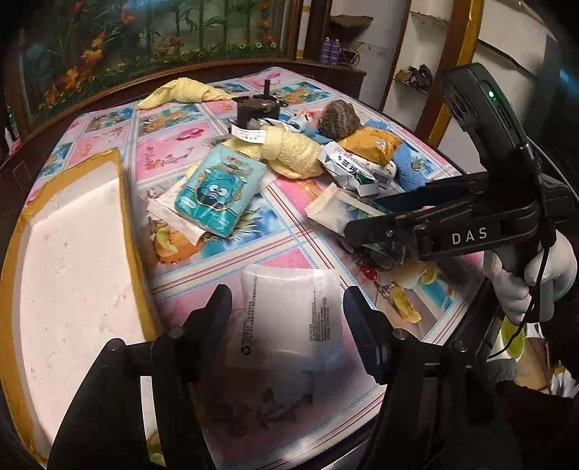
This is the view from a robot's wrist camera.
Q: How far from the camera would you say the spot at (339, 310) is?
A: 15.1 cm
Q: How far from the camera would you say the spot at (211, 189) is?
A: 17.3 cm
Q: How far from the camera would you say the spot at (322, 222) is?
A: 17.6 cm
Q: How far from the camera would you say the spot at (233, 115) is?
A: 35.4 cm
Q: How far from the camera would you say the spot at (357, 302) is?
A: 10.0 cm
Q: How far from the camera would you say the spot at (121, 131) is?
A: 31.4 cm
